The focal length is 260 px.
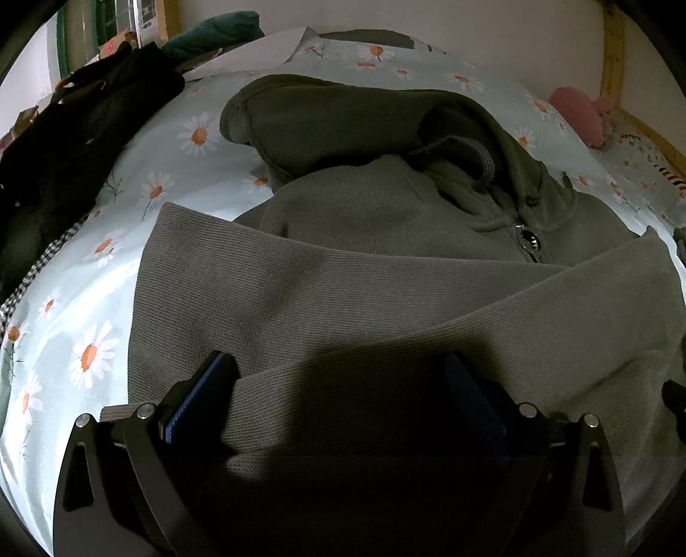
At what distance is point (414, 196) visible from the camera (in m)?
0.173

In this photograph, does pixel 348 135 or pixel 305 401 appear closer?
pixel 305 401

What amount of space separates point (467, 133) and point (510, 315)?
0.553ft

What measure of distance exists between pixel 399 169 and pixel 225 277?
5.64 inches

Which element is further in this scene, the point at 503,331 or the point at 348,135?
the point at 348,135

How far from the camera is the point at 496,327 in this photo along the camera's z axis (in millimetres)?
114

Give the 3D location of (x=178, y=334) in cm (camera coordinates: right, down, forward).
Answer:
(-8.3, 2.5, 11.5)

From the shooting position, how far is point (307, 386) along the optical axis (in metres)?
0.103

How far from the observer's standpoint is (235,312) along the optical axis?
0.418ft

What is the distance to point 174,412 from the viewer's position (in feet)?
0.213

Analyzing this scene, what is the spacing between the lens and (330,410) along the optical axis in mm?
100

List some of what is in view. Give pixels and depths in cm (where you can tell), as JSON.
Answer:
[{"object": "daisy-print bed", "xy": [86, 326]}, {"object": "grey hoodie", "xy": [386, 274], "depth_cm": 14.0}]

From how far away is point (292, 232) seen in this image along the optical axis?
0.534ft

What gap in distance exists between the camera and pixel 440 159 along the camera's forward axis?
0.637ft

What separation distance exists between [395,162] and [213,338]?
17.3cm

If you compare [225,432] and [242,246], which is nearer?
[225,432]

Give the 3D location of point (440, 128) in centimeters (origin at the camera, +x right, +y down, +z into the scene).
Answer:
(8.6, -13.7, 18.7)

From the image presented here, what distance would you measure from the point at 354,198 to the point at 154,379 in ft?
0.528
